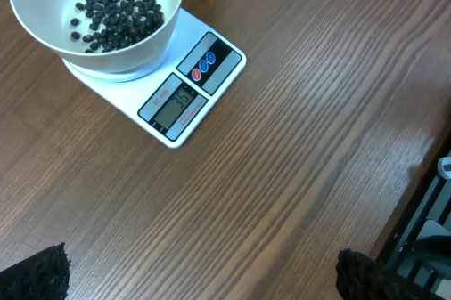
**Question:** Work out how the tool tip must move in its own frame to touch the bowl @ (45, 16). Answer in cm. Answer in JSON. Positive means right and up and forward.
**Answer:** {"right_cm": -17.6, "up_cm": 7.6, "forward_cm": 27.1}

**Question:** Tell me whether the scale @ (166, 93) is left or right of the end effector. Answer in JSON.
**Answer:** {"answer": "left"}

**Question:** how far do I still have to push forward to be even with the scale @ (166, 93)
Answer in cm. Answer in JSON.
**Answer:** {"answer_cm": 26.5}

